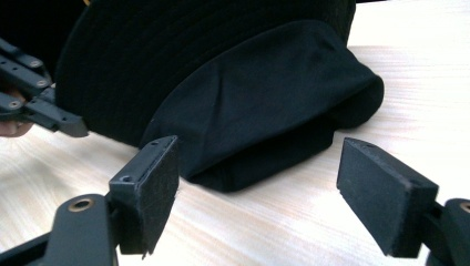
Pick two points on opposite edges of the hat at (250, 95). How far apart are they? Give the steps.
Real size ≈ 25.2 cm
Endpoints: (57, 95), (381, 95)
Size in pixels = 381 − 57 = 324 px
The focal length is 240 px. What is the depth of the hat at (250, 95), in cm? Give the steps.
Depth = focal length × real size / size in pixels = 240 × 25.2 / 324 = 18.7 cm
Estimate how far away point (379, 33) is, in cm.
32.8
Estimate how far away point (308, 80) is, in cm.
17.5
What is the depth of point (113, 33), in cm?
16.5
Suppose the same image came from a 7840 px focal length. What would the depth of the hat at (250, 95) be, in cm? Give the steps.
Depth = focal length × real size / size in pixels = 7840 × 25.2 / 324 = 609.8 cm
